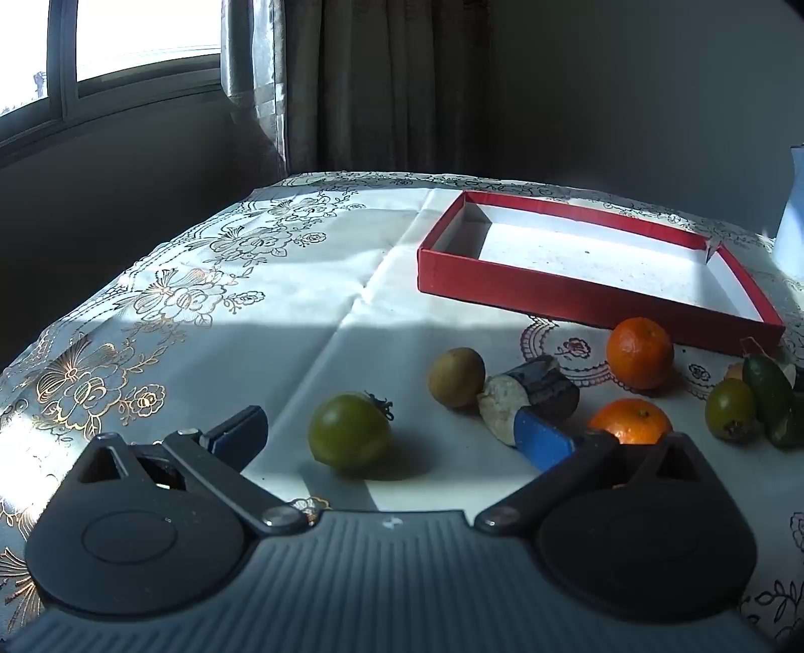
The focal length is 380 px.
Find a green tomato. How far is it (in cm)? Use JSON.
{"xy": [349, 437], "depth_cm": 14.3}
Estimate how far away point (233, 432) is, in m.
0.11
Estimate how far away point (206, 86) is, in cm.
62.6
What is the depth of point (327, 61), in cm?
62.0
